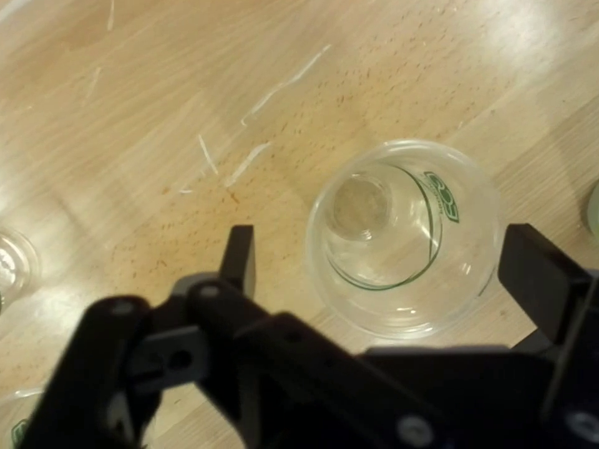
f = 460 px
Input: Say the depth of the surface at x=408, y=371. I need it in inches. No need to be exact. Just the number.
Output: 3
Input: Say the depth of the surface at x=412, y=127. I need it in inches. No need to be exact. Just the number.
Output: 12
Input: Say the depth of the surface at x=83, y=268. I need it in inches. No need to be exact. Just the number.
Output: 12
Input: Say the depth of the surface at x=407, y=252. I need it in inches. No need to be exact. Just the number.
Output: 13
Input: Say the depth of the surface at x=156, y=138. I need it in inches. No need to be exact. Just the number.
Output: 12
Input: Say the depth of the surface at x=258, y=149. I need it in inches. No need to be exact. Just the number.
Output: 12
